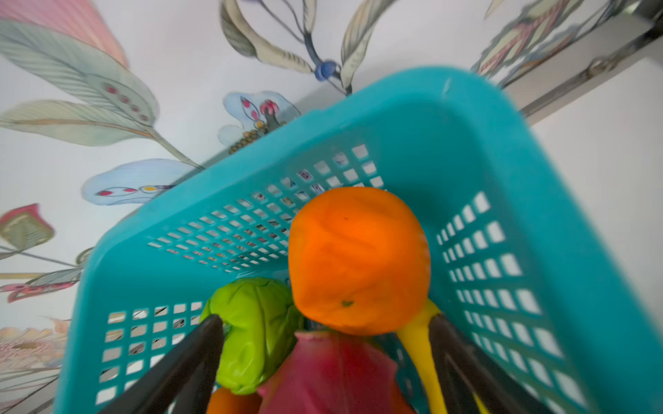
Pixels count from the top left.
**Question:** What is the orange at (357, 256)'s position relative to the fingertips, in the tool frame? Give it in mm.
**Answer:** 17 mm to the right / 20 mm up / 18 mm forward.

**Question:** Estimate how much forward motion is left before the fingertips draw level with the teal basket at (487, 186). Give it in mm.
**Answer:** 13 mm.

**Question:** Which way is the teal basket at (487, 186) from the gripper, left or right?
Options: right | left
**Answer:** right

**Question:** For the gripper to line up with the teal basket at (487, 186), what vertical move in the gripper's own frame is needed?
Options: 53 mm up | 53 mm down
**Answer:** 53 mm up

